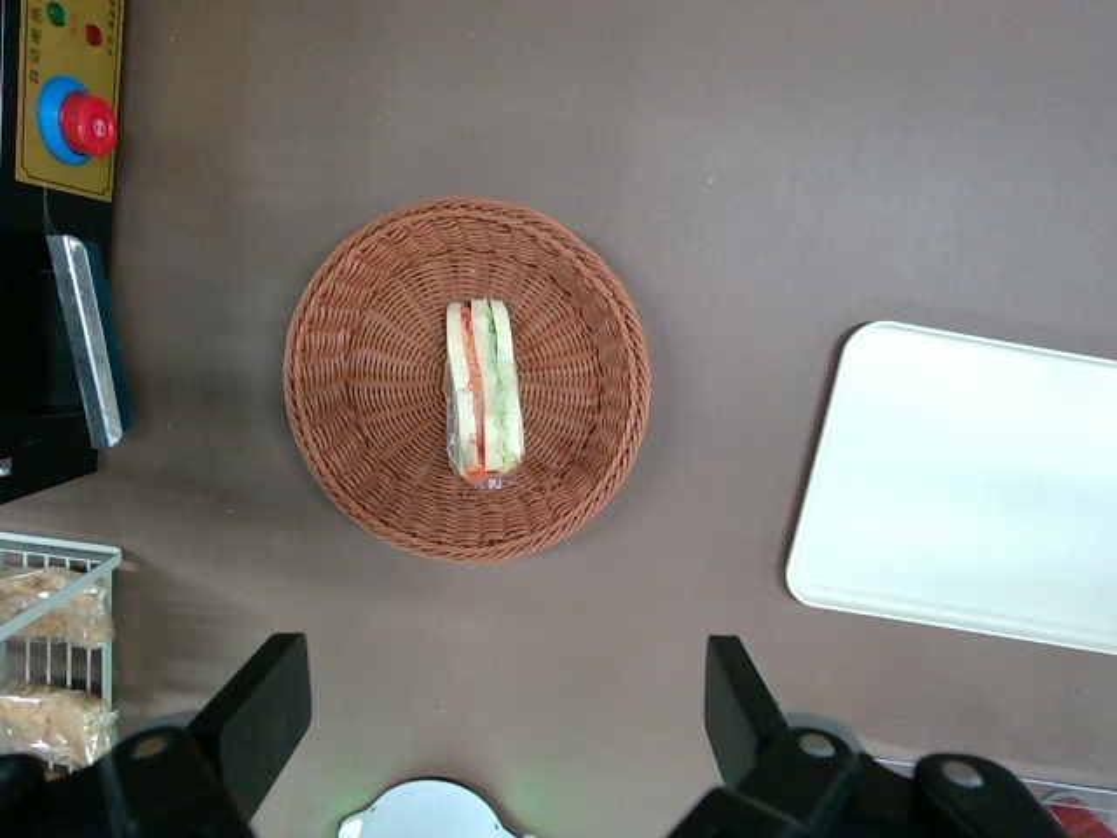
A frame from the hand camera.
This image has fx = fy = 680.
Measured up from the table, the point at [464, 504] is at 1.9 cm.
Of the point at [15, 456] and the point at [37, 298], the point at [37, 298] is lower.
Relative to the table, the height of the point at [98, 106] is 5.1 cm.
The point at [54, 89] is 8.2 cm above the table.
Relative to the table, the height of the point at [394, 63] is 0.0 cm.
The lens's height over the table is 58.7 cm.
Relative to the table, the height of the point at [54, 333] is 6.9 cm.
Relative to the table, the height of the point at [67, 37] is 6.8 cm.
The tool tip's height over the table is 43.9 cm.
